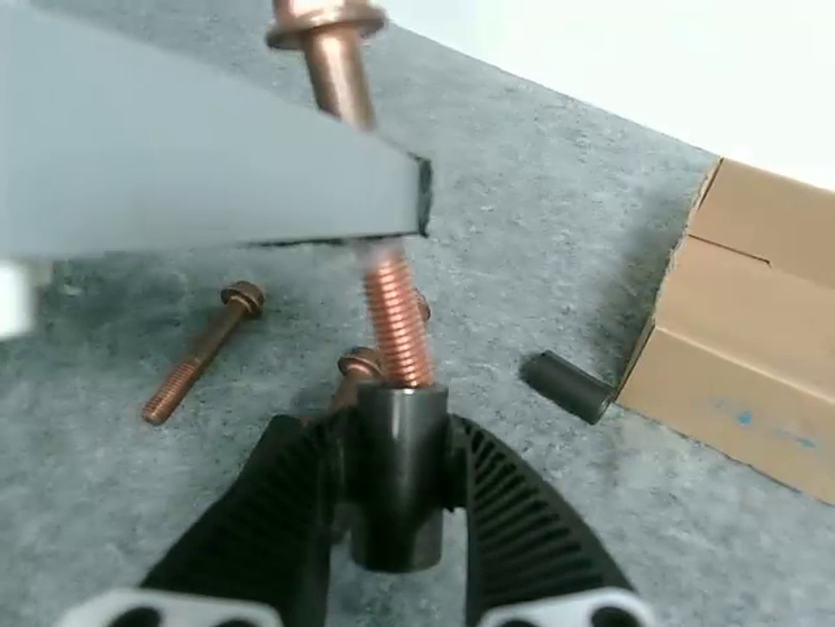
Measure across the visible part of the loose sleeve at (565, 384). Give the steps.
Real span ≈ 1.8 cm
Opposite edges: (556, 402), (576, 365)
Apparent span = √((576 − 556)² + (402 − 365)²) = 42 px
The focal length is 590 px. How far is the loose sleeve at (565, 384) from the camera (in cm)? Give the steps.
Depth = focal length × real span / apparent span = 590 × 1.8 / 42 = 25.3 cm
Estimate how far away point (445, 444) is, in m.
0.123
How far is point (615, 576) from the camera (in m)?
0.082
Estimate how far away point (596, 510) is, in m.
0.221
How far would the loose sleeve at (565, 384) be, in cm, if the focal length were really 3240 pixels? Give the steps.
Depth = focal length × real span / apparent span = 3240 × 1.8 / 42 = 138.9 cm
